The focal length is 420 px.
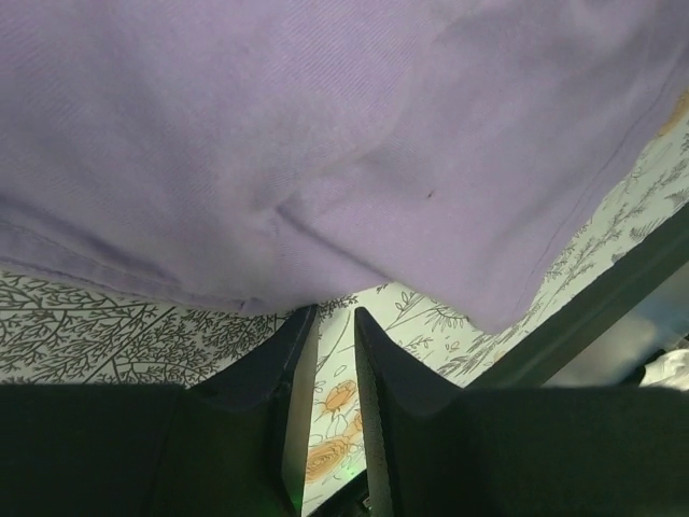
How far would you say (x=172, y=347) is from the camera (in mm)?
128

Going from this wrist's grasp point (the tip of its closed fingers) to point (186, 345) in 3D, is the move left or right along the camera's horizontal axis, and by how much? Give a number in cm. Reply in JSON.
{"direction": "left", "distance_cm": 4.5}

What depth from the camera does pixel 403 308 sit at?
18.3 centimetres

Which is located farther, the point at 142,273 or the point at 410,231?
the point at 410,231

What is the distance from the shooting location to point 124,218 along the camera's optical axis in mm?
96

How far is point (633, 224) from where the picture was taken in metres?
0.266

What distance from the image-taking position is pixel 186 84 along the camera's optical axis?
8.5cm

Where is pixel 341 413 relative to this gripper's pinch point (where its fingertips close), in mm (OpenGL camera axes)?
(4, -57, -61)

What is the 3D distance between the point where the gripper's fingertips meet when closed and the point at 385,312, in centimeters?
3.6

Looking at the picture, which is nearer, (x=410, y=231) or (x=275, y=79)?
(x=275, y=79)

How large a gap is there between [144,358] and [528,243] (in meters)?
0.175

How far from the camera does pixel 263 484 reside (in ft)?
0.198

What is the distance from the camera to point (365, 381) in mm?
81

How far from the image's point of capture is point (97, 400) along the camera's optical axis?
0.033 m

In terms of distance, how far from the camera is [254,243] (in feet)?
0.387

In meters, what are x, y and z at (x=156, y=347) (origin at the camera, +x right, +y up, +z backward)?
(-0.053, -0.025, -0.125)

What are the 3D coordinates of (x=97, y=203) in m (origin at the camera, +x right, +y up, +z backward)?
(-0.052, 0.013, -0.092)

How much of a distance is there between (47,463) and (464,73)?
0.130 meters

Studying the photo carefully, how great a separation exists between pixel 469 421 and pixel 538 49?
137 mm

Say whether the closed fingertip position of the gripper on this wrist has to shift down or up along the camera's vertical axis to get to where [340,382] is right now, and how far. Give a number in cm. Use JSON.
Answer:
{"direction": "down", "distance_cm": 3.7}

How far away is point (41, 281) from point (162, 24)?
0.063m

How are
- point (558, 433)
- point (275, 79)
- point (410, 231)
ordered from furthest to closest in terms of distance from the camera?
point (410, 231), point (275, 79), point (558, 433)

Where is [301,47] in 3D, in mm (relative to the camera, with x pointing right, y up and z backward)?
(-7, 46, -90)

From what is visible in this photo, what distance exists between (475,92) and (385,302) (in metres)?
0.085

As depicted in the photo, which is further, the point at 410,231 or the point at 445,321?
the point at 445,321

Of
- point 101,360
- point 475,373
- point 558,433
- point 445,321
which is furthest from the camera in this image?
point 475,373

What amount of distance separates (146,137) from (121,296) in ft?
0.145
